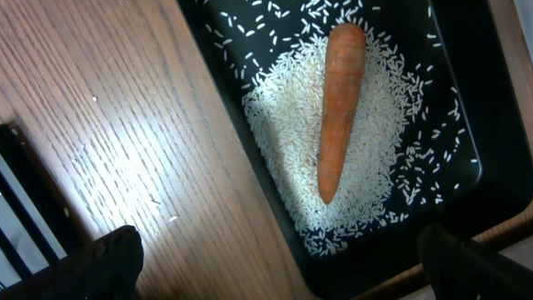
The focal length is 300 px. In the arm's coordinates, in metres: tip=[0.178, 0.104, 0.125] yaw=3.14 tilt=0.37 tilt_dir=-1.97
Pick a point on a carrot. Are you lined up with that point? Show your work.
Carrot: pixel (346, 45)
Where the gripper would land: (251, 161)
Offset right in the picture ≈ 0.063 m
Offset up in the picture ≈ 0.082 m
Picture right, in the arm's axes = (cos(yaw), sin(yaw)) = (cos(3.14), sin(3.14)) = (-1.000, 0.002)
Picture up, in the arm's axes = (-sin(yaw), cos(yaw)) = (-0.002, -1.000)
Move = offset right × picture right + offset up × picture up = 0.063 × (-1.000, 0.002) + 0.082 × (-0.002, -1.000) = (-0.063, -0.082) m
Goal = tip + move = (0.178, 0.104) + (-0.063, -0.082) = (0.115, 0.022) m
Length of the move = √((-0.063)² + (-0.082)²) = 0.103 m
Lined up (within 0.02 m)? 0.103 ≥ 0.02, so no
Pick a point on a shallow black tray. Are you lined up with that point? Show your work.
Shallow black tray: pixel (493, 195)
Where the gripper would land: (251, 161)
Offset right in the picture ≈ 0.197 m
Offset up in the picture ≈ -0.031 m
Picture right, in the arm's axes = (cos(yaw), sin(yaw)) = (cos(3.14), sin(3.14)) = (-1.000, 0.002)
Picture up, in the arm's axes = (-sin(yaw), cos(yaw)) = (-0.002, -1.000)
Move = offset right × picture right + offset up × picture up = 0.197 × (-1.000, 0.002) + (-0.031) × (-0.002, -1.000) = (-0.197, 0.031) m
Goal = tip + move = (0.178, 0.104) + (-0.197, 0.031) = (-0.019, 0.135) m
Length of the move = √((-0.197)² + 0.031²) = 0.199 m
Lined up (within 0.02 m)? 0.199 ≥ 0.02, so no
